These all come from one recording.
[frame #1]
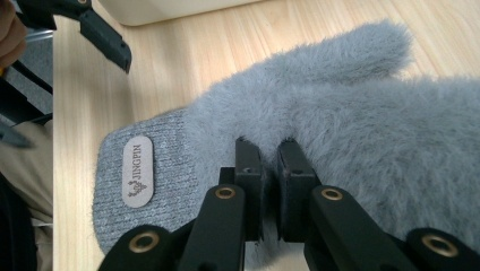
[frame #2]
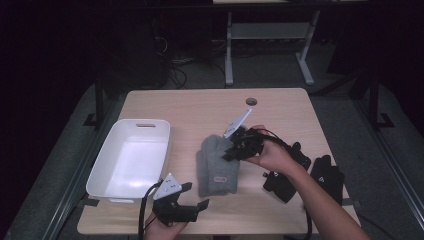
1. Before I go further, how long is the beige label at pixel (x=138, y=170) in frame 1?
About 64 mm.
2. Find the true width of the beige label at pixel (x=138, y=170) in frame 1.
Close to 28 mm.
